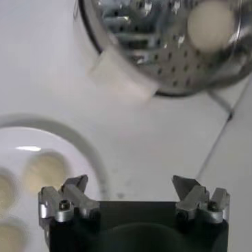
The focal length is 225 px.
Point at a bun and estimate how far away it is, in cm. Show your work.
Location: (46, 171)
Opposite edges: (22, 178), (67, 164)
Size in pixels = √((67 − 22)² + (178 − 164)²) = 47 px
Physical size ≈ 8.0 cm
Distance from the camera = focal length × physical size ÷ size in pixels = 225 × 8.0 ÷ 47 = 38.3 cm
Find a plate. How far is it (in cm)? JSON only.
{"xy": [2, 137], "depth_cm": 38.9}
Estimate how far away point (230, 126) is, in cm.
49.4
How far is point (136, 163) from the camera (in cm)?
45.4
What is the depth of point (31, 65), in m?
0.409
